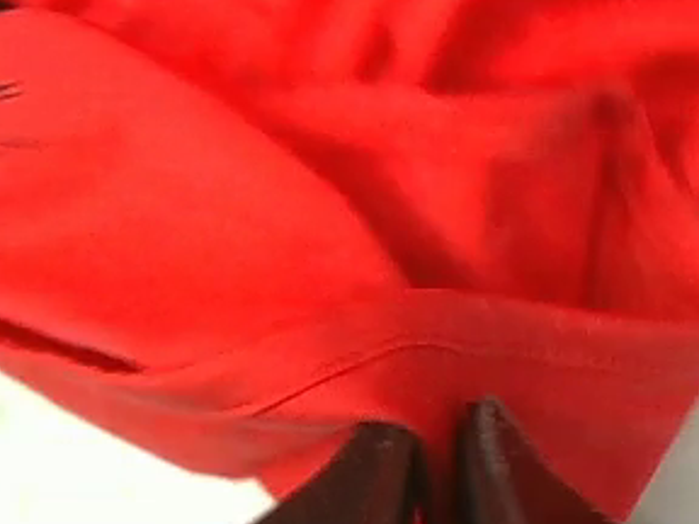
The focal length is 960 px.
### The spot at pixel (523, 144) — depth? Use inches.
Around 6.3 in.

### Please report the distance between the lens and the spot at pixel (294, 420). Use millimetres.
Somewhere near 143 mm.

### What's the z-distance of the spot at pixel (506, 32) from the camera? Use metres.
Roughly 0.163 m.

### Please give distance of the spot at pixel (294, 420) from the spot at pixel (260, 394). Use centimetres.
0.7 cm

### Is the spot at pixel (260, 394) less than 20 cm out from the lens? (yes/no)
Yes

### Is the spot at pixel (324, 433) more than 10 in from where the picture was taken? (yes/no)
No

